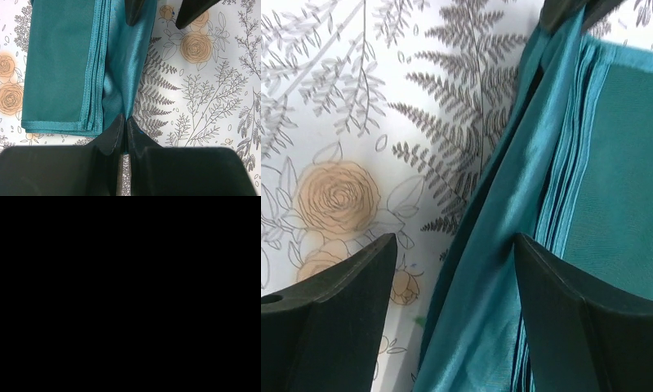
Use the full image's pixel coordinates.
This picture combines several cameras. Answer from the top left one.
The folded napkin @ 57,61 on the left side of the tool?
Yes.
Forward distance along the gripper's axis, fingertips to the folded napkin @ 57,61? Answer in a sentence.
Depth-wise, along the approach, the folded napkin @ 57,61 lies in front of the fingers by 3.1 inches.
